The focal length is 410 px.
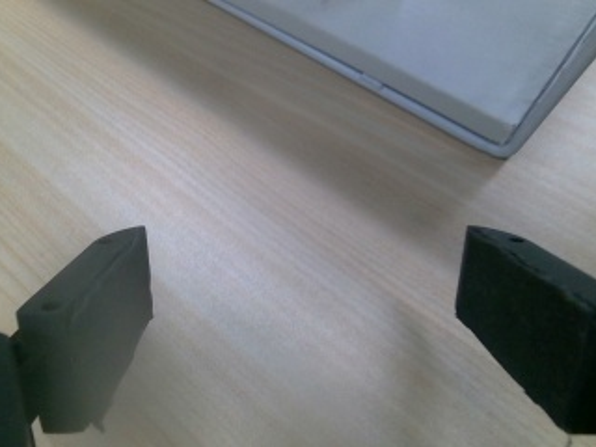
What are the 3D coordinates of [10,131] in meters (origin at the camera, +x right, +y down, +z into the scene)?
(-0.111, -0.036, 0.147)

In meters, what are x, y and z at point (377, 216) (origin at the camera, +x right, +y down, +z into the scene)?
(0.027, -0.002, 0.141)

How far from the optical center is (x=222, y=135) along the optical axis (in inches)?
6.07

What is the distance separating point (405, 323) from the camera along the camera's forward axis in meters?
0.124

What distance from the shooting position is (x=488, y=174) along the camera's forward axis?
155 millimetres

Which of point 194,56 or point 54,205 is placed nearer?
point 54,205

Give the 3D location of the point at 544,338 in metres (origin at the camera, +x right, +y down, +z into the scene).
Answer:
(0.044, 0.020, 0.075)

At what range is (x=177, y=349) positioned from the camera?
113 millimetres

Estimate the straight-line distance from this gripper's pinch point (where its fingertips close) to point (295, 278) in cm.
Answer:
1.8

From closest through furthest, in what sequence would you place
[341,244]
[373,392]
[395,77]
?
[373,392], [341,244], [395,77]

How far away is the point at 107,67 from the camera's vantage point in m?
0.168

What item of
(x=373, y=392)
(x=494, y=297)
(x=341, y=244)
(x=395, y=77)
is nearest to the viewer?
(x=494, y=297)

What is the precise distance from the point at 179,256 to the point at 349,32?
112 millimetres

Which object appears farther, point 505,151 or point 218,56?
point 218,56

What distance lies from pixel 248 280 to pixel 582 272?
0.272 feet

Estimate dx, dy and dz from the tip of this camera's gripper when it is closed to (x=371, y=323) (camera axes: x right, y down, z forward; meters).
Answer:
(0.021, 0.023, 0.010)

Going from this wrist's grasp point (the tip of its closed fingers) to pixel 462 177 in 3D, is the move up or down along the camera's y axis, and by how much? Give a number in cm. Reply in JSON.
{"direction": "up", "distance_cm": 2.3}

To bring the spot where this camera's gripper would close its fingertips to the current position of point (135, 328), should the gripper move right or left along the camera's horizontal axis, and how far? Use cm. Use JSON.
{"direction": "left", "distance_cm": 3.8}

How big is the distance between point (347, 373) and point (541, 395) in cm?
5.0

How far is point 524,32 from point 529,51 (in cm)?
1.2

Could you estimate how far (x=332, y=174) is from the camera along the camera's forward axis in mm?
149

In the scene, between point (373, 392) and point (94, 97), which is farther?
point (94, 97)

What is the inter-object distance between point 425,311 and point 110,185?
0.370 feet

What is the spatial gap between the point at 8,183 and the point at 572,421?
16.9 centimetres

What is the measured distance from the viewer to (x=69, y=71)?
0.166 m

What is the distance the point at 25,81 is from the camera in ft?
0.528

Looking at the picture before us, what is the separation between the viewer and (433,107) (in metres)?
0.157
